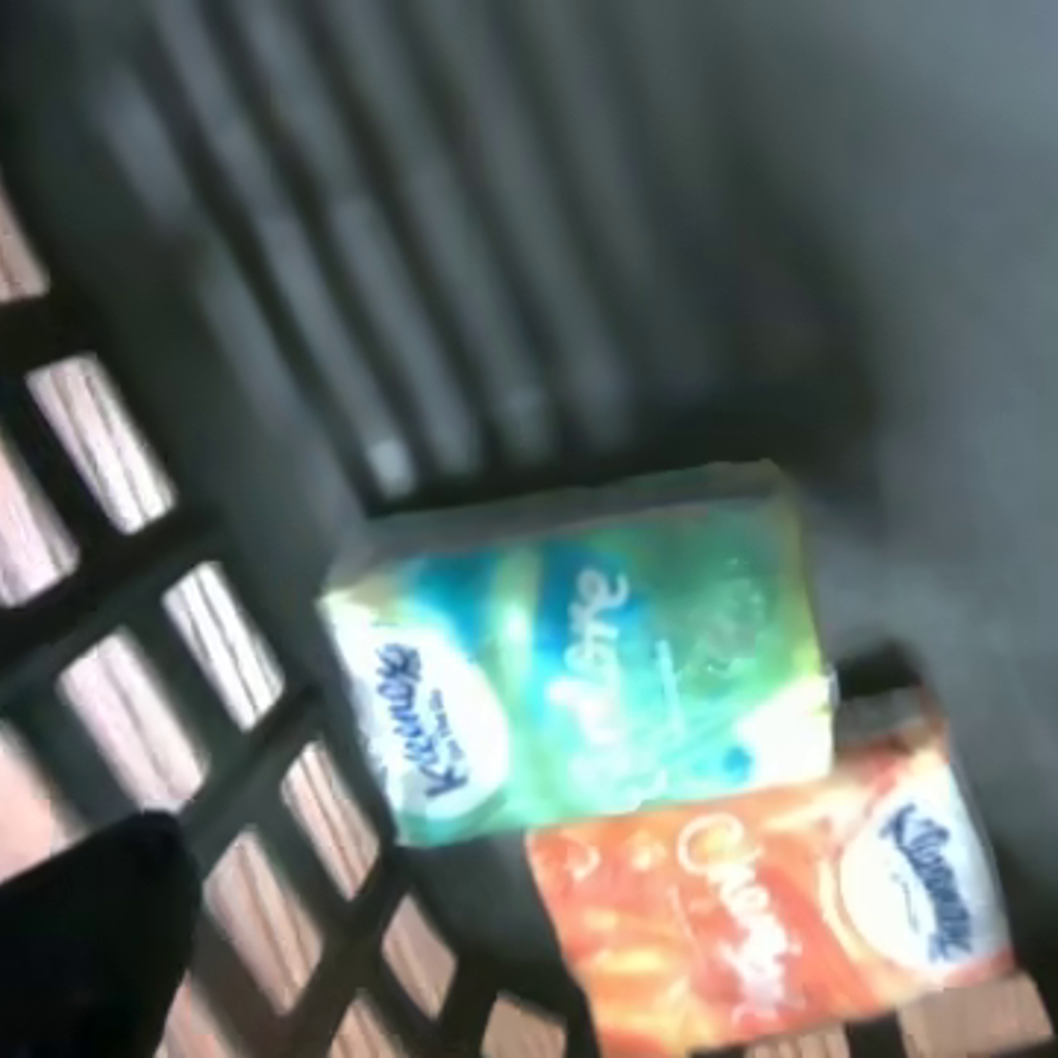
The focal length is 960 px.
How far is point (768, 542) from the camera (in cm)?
14.0
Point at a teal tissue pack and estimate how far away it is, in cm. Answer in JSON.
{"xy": [577, 683], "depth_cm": 14.4}
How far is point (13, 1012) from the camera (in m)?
0.067
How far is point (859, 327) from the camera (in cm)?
15.1
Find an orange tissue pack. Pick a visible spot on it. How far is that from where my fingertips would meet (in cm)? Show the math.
Where the fingertips would meet: at (656, 869), depth ≈ 9.5 cm
Orange tissue pack: at (765, 897), depth ≈ 15.6 cm
Forward = object depth − fingertip depth = 15.6 − 9.5 = 6.1 cm
Right of the fingertips ≈ 1.7 cm
Down from the fingertips ≈ 2.6 cm
Distance = √(forward² + right² + down²) = √(6.1² + 1.7² + 2.6²) = 6.8 cm
